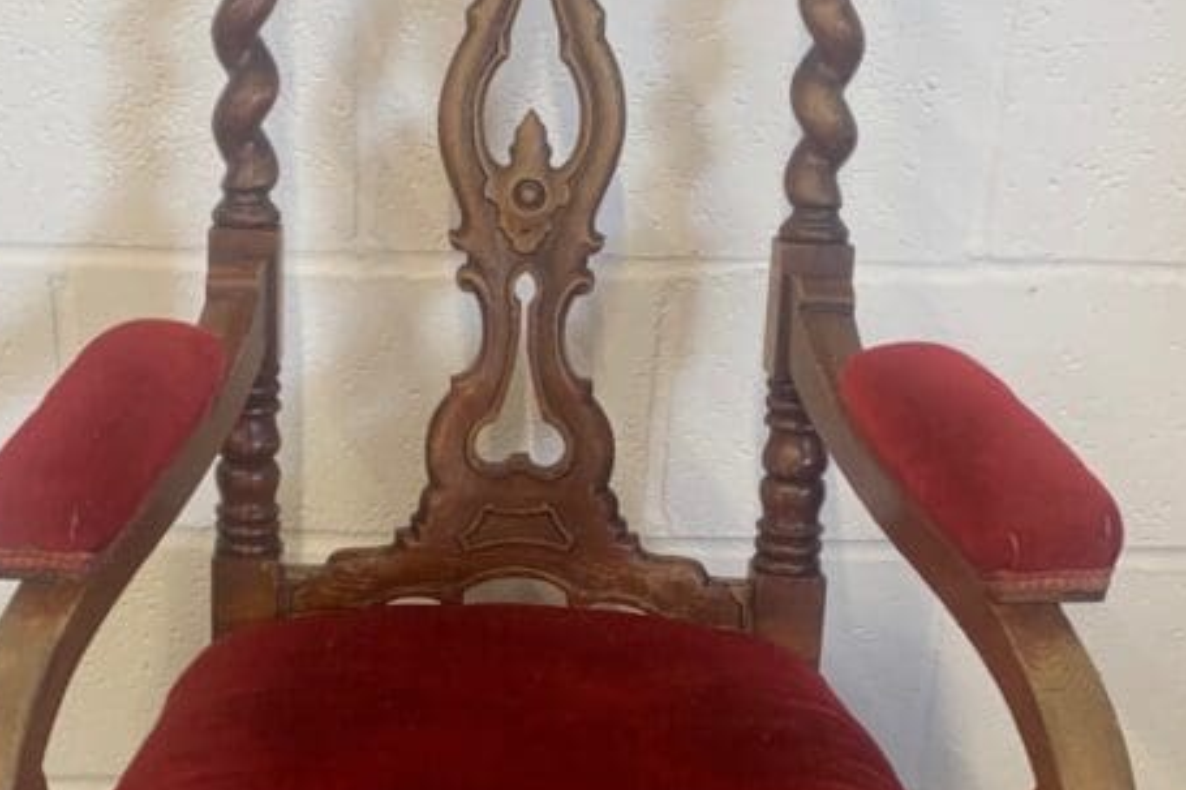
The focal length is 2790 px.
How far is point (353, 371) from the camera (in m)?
2.113
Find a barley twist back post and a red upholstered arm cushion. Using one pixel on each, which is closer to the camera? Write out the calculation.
Barley twist back post: pixel (824, 61), depth ≈ 186.0 cm
Red upholstered arm cushion: pixel (986, 473), depth ≈ 149.1 cm
Comparison: 149.1 < 186.0
Closer to the camera: red upholstered arm cushion
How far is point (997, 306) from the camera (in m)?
2.082
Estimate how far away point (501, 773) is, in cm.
165.6
